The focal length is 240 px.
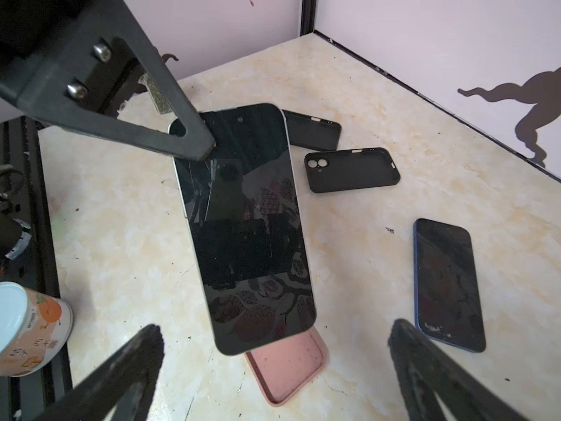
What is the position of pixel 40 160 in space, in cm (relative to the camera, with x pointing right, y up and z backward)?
(-43.5, 8.5, -41.0)

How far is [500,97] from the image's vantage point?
43.9 cm

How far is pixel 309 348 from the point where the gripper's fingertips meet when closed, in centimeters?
20.0

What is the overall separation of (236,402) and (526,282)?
0.373 meters

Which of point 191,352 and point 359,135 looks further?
point 359,135

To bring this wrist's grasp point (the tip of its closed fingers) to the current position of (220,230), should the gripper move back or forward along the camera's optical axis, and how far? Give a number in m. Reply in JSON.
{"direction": "forward", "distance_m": 0.049}

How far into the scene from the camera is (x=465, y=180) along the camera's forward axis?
39.3 centimetres

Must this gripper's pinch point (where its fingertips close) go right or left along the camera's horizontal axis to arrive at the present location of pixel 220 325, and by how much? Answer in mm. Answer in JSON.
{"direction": "left", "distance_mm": 35}

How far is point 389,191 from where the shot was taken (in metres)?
0.379

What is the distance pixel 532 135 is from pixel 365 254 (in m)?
0.393

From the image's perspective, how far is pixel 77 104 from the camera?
0.356ft

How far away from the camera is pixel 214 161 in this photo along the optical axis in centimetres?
13.9

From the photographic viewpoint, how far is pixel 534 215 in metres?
0.359

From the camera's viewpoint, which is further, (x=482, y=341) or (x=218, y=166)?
(x=482, y=341)

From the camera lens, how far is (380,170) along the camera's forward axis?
1.301ft

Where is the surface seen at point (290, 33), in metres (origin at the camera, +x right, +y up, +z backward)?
(0.030, 0.506, -0.700)

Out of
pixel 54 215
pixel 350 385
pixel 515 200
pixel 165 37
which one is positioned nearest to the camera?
pixel 350 385

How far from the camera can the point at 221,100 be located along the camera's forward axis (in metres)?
0.497

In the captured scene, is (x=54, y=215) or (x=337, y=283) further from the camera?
(x=54, y=215)

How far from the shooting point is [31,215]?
33.8cm

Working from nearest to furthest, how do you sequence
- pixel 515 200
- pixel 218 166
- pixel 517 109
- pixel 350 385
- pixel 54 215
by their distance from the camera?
pixel 218 166 → pixel 350 385 → pixel 54 215 → pixel 515 200 → pixel 517 109

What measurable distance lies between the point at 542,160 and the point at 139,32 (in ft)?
2.043

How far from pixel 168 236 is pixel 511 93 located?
0.627m

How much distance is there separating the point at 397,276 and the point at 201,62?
64.5 centimetres

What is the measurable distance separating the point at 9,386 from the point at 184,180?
0.311 m

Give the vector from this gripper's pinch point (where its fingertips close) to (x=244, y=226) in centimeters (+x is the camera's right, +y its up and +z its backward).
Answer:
(-2.0, 3.7, -5.2)

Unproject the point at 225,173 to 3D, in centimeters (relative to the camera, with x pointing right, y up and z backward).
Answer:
(-3.4, 2.1, -14.2)
